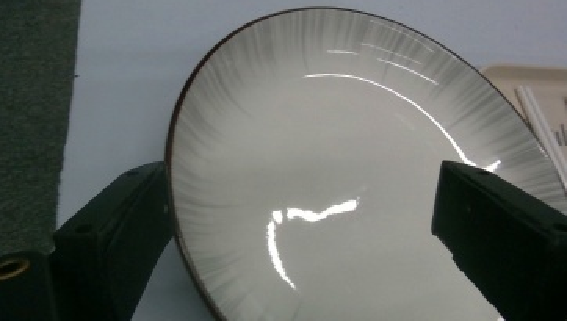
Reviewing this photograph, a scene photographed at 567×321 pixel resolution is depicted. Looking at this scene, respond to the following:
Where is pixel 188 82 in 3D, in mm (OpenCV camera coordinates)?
(-36, -30, 127)

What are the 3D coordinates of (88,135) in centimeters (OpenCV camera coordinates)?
(-8.5, -1.1, 14.4)

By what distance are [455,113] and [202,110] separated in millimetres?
138

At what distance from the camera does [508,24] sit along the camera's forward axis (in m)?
0.278

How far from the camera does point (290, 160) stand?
0.161 m

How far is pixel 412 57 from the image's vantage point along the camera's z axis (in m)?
0.189

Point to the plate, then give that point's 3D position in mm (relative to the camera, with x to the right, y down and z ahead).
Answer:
[329,174], at (22, 7, 165)

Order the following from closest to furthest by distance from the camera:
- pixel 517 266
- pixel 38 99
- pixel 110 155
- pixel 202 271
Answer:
pixel 517 266, pixel 202 271, pixel 110 155, pixel 38 99

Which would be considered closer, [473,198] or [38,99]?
[473,198]

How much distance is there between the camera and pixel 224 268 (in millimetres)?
122

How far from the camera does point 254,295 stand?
0.419 ft

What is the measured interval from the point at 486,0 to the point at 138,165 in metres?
0.302

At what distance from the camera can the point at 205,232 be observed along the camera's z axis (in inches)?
4.74

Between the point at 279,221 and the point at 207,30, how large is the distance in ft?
0.376

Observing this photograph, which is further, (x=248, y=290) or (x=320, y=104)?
(x=320, y=104)

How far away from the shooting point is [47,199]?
0.699 metres

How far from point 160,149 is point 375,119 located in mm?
111

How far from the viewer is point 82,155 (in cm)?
13.9
